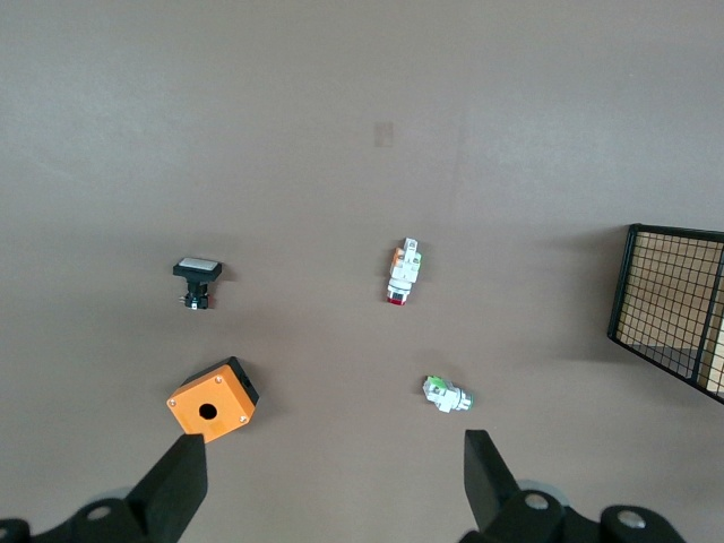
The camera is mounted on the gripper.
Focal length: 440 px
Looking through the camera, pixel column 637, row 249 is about 554 millimetres away.
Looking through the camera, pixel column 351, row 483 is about 625 millimetres away.
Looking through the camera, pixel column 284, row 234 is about 553 millimetres away.
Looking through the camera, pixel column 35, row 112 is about 515 millimetres away.
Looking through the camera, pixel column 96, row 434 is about 599 millimetres away.
